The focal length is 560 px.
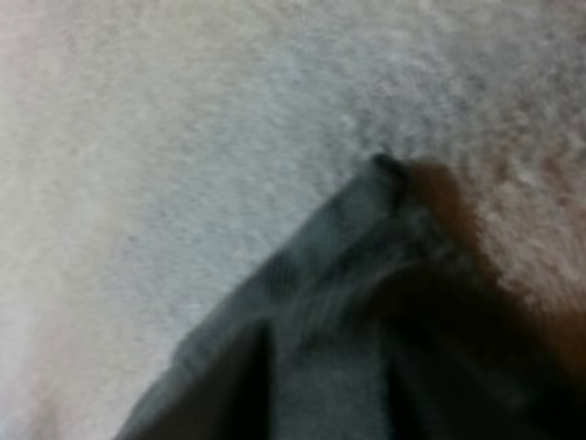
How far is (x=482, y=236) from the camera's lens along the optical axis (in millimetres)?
143

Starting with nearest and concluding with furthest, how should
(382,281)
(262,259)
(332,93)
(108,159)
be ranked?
1. (382,281)
2. (332,93)
3. (262,259)
4. (108,159)

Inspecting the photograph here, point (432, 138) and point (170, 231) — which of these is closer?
point (432, 138)

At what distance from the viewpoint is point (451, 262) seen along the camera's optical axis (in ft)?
0.40

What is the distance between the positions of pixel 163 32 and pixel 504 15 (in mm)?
128

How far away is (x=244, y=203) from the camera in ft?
0.66

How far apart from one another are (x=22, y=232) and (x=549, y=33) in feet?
1.02

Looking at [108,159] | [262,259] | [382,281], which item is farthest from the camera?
[108,159]

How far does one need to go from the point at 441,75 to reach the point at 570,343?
0.07m

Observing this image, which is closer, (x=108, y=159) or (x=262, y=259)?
(x=262, y=259)

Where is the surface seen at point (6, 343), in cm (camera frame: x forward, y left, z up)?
(40.2, 21.0, -8.2)

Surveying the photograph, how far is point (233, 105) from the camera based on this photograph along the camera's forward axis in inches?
7.57

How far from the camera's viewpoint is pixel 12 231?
0.35 meters

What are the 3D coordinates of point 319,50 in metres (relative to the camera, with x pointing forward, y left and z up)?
(0.163, -0.006, 0.052)

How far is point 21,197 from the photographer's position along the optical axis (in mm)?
326

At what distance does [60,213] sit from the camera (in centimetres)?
29.7

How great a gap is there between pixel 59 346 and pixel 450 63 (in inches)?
11.55

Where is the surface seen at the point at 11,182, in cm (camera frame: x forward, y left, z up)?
(33.0, 16.9, 2.7)

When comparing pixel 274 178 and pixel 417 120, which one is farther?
pixel 274 178

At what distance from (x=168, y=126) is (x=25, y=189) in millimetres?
146

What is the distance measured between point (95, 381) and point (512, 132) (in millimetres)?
270

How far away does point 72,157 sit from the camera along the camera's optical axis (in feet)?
0.90

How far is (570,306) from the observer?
0.435ft
